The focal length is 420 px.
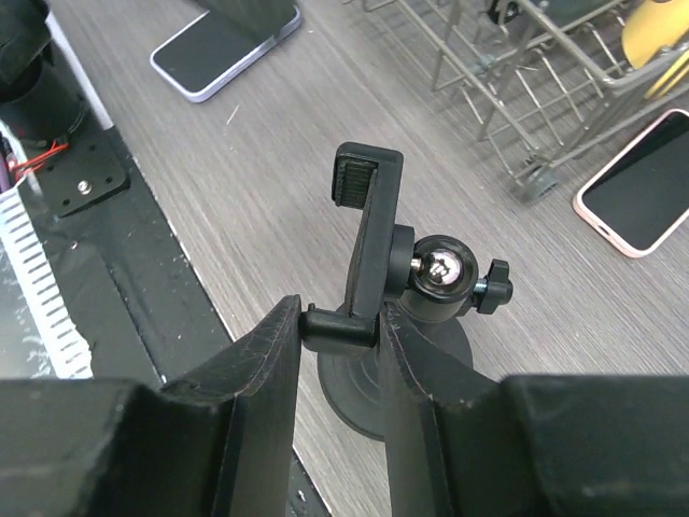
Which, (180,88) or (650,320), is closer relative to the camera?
(650,320)

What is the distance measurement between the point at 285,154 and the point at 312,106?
0.191ft

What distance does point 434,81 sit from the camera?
37.4cm

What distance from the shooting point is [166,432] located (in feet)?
0.13

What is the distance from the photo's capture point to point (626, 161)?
0.37m

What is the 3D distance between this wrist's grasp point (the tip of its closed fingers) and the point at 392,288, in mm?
21

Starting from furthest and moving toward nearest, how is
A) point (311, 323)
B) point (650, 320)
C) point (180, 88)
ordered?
point (180, 88)
point (650, 320)
point (311, 323)

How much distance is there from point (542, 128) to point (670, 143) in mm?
111

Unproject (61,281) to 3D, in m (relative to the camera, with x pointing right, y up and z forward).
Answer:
(-0.236, -0.020, 0.347)

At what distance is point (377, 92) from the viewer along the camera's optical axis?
40.8 centimetres

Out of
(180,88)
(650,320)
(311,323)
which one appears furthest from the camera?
(180,88)

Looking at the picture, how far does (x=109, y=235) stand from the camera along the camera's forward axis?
0.36 meters

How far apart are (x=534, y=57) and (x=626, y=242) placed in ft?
0.67

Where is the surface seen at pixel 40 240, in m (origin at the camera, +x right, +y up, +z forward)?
(-0.264, 0.015, 0.359)

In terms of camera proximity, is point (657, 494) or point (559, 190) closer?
point (657, 494)

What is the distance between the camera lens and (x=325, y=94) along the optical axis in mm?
408

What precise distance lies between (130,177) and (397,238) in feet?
1.06

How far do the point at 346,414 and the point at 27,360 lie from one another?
25.3cm

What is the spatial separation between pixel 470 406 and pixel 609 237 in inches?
14.74

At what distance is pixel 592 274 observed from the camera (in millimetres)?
349

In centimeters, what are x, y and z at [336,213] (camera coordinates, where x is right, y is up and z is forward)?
(-0.9, 3.8, 36.8)

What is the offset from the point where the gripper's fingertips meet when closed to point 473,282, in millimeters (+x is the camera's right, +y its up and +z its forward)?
(51, 9, 11)

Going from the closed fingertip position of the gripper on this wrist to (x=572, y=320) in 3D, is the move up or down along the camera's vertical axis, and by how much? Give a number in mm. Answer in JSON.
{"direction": "down", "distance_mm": 32}

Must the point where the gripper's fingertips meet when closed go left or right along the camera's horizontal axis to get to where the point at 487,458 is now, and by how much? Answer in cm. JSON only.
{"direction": "right", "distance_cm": 1.6}

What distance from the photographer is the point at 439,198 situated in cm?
37.1

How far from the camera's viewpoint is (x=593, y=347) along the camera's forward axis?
0.33 m

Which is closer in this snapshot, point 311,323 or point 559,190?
point 311,323
